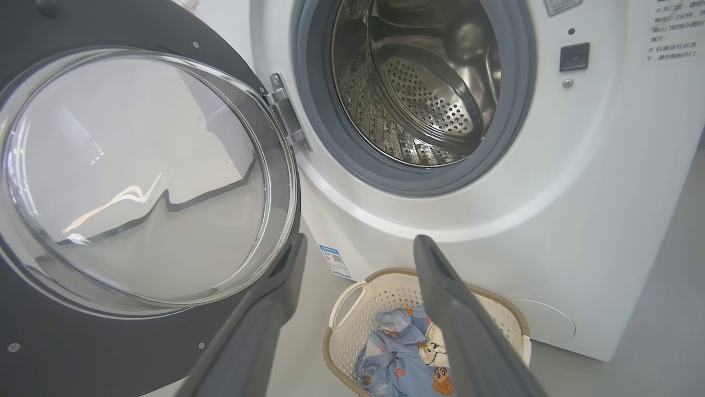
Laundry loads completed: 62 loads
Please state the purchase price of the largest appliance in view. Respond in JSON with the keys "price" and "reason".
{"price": null, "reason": "The purchase price cannot be determined from the photo."}

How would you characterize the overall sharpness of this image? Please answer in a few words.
Somewhat soft and slightly hazy.

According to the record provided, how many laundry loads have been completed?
According to the record, 62 loads have been completed.

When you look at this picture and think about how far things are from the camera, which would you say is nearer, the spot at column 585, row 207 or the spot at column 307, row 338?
The spot at column 585, row 207.

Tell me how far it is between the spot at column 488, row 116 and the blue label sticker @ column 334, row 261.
19.6 inches.

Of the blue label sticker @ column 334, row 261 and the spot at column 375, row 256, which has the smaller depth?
The spot at column 375, row 256.

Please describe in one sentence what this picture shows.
The picture shows a white front-loading washing machine with its round door open, a basket holding blue printed fabric below it, and two dark gripper fingers in the foreground.

